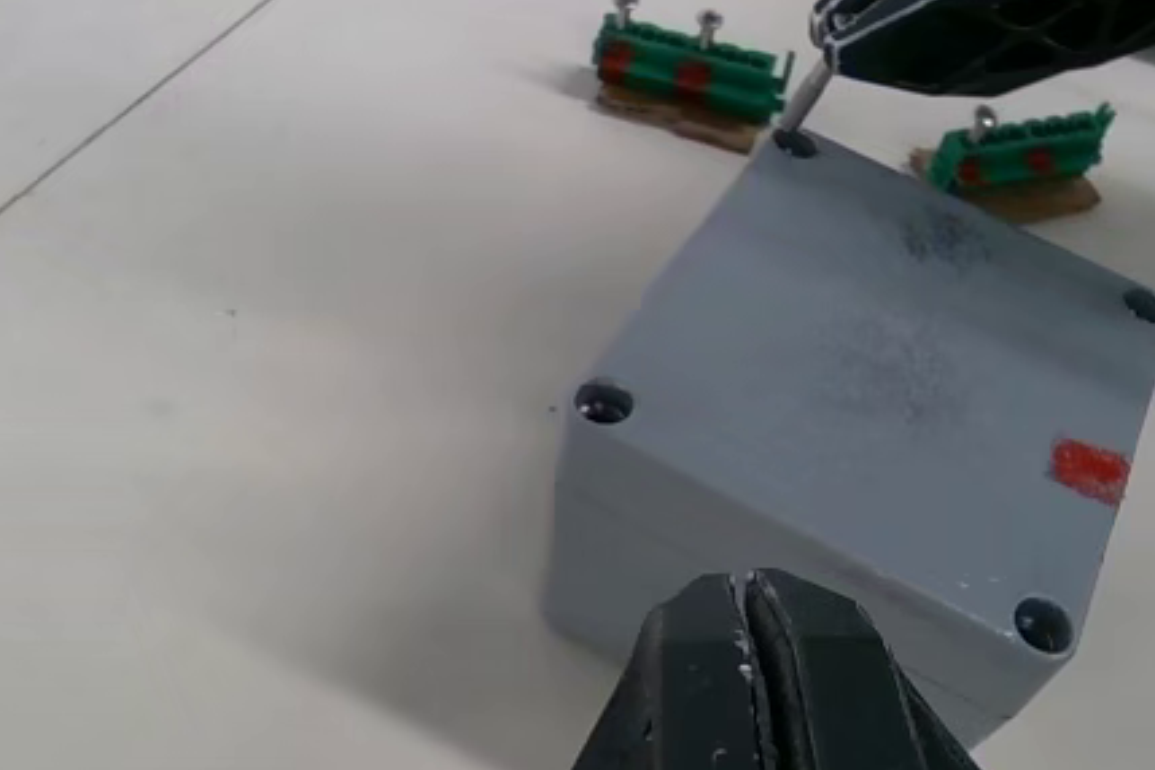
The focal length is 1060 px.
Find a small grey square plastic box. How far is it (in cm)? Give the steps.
Position in the image: (870, 391)
Endpoints: (598, 361), (1114, 514)
Size in the image = √((1114 − 598)² + (514 − 361)²) = 538 px
True size ≈ 7.2 cm
Distance from the camera = focal length × true size / size in the image = 1060 × 7.2 / 538 = 14.2 cm
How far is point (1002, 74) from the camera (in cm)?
16.8
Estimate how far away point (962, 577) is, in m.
0.130
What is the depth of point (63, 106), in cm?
24.1
